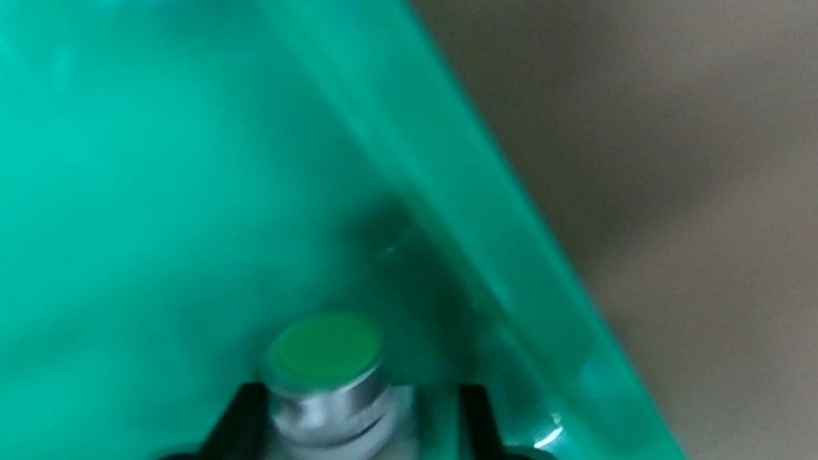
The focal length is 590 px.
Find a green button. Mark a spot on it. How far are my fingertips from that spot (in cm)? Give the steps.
Where the fingertips would meet: pixel (362, 415), depth ≈ 16.4 cm
Green button: pixel (328, 349), depth ≈ 12.6 cm
Ahead = object depth − fingertip depth = 12.6 − 16.4 = -3.8 cm
Right of the fingertips ≈ -0.5 cm
Down from the fingertips ≈ -2.9 cm
Distance = √(ahead² + right² + down²) = √((-3.8)² + (-0.5)² + (-2.9)²) = 4.8 cm
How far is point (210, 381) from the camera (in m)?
0.16
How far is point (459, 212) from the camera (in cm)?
13.5
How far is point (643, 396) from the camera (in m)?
0.14
